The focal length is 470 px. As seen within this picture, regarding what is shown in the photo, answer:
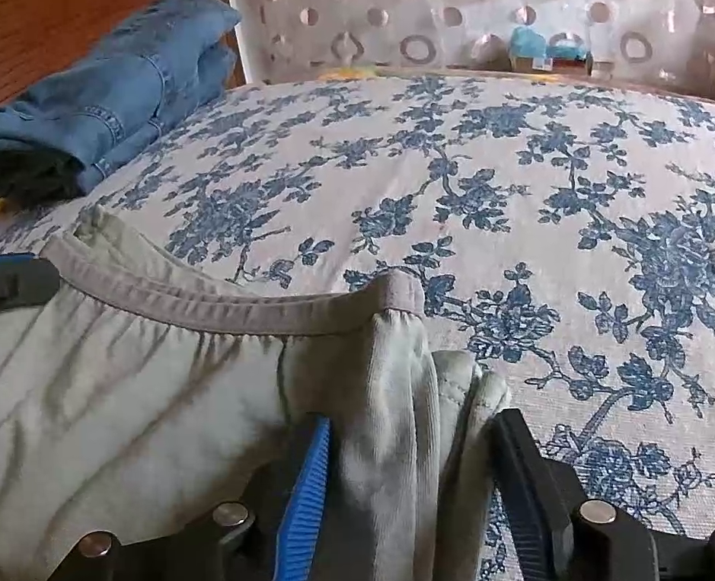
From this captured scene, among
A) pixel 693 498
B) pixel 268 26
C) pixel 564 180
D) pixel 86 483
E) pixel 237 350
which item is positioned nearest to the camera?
pixel 693 498

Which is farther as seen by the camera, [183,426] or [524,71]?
[524,71]

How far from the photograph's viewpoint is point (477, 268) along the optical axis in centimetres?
19.7

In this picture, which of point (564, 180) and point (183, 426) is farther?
point (564, 180)

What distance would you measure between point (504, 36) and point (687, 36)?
739 mm

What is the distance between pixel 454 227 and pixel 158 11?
1.534 ft

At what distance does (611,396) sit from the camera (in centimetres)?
13.8

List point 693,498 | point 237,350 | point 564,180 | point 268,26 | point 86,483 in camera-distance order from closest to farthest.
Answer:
point 693,498 → point 86,483 → point 237,350 → point 564,180 → point 268,26

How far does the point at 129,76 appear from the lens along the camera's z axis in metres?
0.365

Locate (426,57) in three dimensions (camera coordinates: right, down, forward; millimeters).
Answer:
(267, -973, 1846)

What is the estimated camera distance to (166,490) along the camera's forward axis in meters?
0.132

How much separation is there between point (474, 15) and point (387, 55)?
408 millimetres

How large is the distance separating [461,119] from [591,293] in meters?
0.194

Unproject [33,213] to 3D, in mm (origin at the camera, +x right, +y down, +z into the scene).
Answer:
(-301, -76, 376)

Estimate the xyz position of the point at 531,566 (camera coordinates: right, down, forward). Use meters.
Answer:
(0.030, 0.048, 0.071)

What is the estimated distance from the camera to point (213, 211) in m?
0.279

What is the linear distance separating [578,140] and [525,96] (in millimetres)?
96

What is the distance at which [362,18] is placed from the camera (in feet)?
5.948

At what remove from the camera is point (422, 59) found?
6.100 ft

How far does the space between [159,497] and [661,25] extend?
80.03 inches

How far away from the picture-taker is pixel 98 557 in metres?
0.064

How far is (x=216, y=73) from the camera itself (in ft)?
1.545
